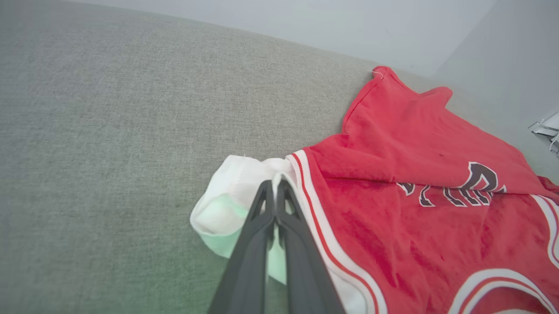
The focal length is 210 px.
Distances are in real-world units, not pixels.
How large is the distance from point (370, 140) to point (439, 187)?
0.274ft

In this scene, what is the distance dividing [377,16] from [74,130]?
0.61m

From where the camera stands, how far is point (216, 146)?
167mm

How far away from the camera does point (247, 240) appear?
68 mm

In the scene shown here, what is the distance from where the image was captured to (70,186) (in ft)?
0.41

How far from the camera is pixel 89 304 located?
100 mm

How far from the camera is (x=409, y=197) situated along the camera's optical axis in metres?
0.19

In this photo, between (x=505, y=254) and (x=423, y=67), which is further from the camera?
(x=423, y=67)

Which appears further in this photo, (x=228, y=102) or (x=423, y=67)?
(x=423, y=67)

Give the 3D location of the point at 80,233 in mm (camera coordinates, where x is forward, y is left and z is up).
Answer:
(114, 110, -46)

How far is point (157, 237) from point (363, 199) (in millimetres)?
147

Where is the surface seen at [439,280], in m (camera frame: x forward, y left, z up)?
(0.151, -0.119, -0.096)

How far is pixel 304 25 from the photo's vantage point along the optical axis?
48.7cm

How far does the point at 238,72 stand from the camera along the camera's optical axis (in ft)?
0.76

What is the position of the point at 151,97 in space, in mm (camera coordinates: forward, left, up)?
(181, 108, 46)

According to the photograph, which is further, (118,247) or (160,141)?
(160,141)

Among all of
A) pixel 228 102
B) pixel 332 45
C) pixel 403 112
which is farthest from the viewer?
pixel 332 45

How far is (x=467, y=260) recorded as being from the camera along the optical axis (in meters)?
0.17

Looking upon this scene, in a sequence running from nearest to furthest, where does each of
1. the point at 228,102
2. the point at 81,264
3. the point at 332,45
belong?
the point at 81,264 → the point at 228,102 → the point at 332,45

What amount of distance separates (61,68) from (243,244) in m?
0.24

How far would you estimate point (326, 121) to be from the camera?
0.704 feet

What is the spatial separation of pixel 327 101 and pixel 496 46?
805mm

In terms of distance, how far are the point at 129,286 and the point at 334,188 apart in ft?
0.47
